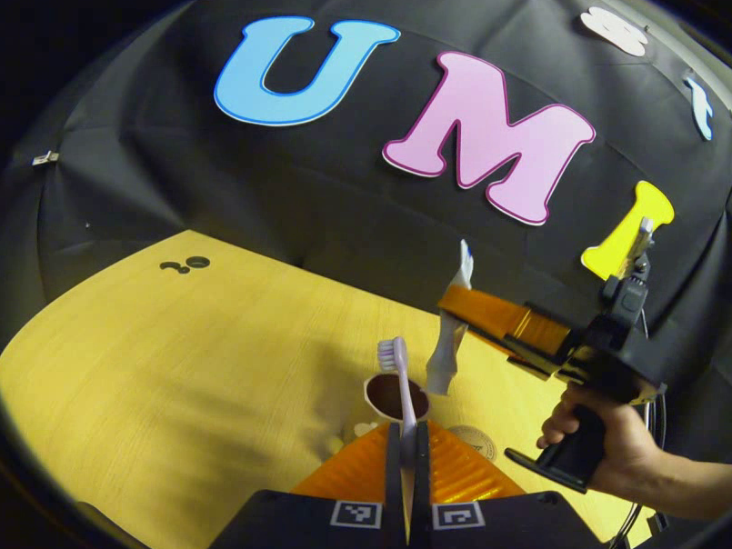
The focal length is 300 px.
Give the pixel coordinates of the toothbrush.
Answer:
[406,400]

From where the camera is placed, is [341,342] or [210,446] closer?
[210,446]

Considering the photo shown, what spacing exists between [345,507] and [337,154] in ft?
1.733

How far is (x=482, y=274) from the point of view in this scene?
575mm

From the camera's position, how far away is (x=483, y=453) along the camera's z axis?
31.1 centimetres

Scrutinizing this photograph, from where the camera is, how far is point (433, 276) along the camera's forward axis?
0.598 m

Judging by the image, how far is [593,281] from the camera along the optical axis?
1.761 ft

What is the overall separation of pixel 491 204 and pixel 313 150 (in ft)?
1.132

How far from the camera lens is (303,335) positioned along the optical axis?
47.3 cm

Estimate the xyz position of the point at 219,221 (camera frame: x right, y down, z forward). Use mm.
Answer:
(-332, -140, 590)

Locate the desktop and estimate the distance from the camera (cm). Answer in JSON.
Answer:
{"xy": [175, 374], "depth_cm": 30.4}

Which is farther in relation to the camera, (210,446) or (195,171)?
(195,171)

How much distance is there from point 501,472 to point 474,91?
1.854ft

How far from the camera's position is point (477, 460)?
8.4cm

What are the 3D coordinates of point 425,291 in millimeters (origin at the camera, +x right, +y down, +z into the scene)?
(128, 41, 623)

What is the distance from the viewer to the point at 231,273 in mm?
572

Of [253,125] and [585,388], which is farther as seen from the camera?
[253,125]

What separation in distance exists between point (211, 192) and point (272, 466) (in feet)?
1.881

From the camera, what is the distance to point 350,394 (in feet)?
1.256
